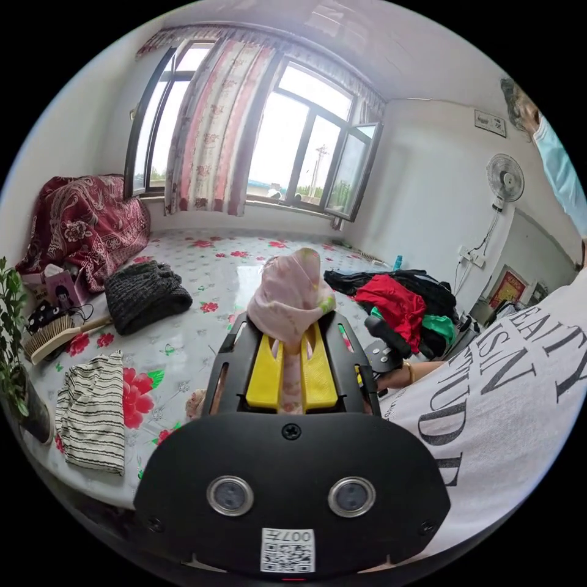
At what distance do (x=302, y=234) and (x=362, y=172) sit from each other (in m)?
1.082

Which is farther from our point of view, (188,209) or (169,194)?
(188,209)

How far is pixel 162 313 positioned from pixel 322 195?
7.823 feet

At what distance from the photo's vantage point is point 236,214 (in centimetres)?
151.2

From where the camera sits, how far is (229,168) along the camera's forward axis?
1258 millimetres

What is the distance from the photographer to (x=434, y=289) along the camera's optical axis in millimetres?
833

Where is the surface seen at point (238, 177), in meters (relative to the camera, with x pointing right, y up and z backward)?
(-0.531, 1.138, -1.331)

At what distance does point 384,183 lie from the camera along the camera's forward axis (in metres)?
1.747

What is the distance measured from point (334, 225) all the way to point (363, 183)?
0.678m

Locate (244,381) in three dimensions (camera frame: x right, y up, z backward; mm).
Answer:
(-21, -36, -67)

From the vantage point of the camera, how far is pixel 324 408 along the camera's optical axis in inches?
2.41

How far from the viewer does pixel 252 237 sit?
1.667 m

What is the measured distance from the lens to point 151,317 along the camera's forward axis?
19.45 inches

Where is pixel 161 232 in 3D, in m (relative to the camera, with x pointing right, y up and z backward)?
(-1.291, 0.640, -1.291)

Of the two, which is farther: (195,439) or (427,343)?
(427,343)

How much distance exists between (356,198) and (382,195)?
39.5 cm

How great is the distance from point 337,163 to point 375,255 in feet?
4.514

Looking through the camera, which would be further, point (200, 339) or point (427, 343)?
point (427, 343)

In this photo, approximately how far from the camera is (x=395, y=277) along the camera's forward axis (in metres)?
0.958

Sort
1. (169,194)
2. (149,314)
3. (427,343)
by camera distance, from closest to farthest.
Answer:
(149,314), (427,343), (169,194)

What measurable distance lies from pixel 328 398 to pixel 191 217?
185.3 cm

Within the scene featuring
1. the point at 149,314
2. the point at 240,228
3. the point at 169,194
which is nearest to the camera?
the point at 149,314

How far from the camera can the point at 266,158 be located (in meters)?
1.569
